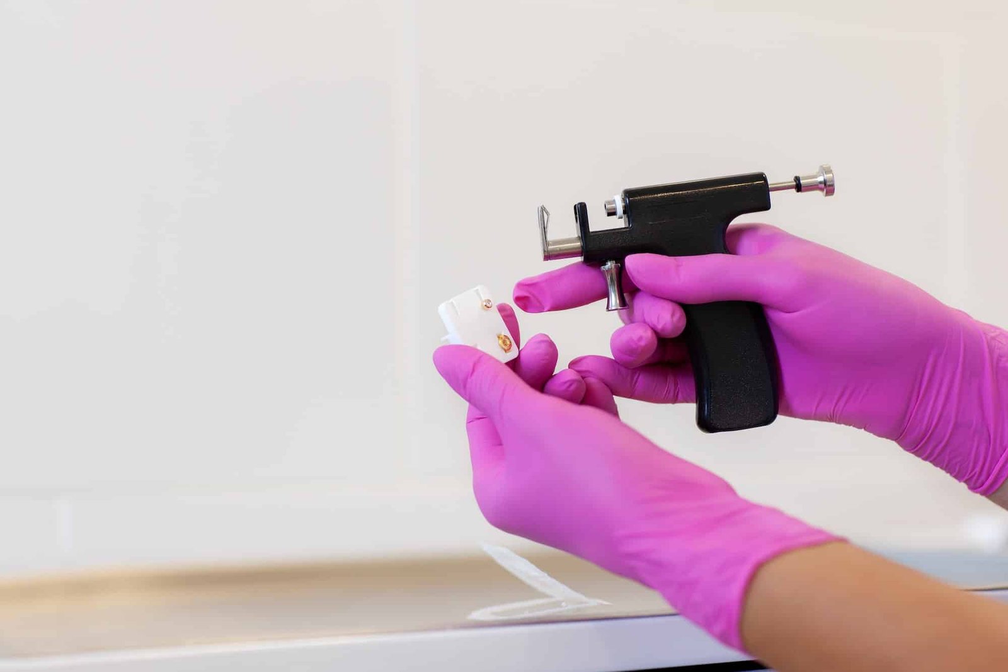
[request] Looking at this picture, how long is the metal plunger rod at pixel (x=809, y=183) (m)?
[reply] About 0.030 meters.
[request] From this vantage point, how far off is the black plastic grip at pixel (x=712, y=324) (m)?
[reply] About 0.390 meters.
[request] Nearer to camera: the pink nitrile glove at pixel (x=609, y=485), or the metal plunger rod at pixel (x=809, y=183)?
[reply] The pink nitrile glove.
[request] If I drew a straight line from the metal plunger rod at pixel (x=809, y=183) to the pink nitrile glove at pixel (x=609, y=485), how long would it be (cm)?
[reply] About 16.9 centimeters.
